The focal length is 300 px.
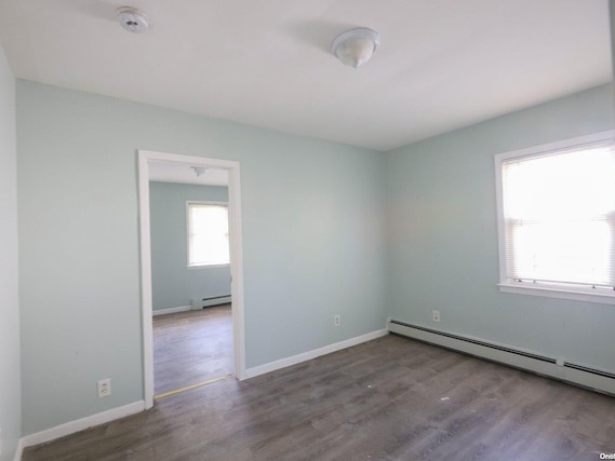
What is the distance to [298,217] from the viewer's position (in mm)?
3473

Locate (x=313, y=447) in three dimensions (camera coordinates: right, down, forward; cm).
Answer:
(4, 146, 203)

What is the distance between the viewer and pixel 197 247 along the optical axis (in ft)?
20.6

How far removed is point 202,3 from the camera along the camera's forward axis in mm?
1495

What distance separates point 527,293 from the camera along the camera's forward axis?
3.02 metres

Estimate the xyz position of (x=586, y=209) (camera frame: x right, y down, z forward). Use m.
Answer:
(2.44, -0.18, 2.68)

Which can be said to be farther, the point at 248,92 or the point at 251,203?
the point at 251,203

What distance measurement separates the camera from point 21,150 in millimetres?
2070

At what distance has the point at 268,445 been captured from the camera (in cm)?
206

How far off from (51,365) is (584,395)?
165 inches

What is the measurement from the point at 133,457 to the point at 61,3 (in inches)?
104

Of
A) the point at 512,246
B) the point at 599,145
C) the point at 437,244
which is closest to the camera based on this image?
the point at 599,145

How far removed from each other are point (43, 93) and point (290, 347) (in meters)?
3.11

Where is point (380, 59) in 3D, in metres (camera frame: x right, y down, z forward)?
(0.49, -1.15, 2.05)

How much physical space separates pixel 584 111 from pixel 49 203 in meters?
4.37

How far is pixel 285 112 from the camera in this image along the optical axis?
9.44 feet

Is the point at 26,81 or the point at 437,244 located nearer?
the point at 26,81

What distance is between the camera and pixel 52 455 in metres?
1.98

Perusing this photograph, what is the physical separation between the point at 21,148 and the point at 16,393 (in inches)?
64.9

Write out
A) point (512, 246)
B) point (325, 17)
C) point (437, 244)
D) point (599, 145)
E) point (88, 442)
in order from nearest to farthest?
point (325, 17) < point (88, 442) < point (599, 145) < point (512, 246) < point (437, 244)

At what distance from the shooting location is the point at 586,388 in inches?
104

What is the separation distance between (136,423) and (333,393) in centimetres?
160

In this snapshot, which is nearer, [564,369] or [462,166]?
[564,369]
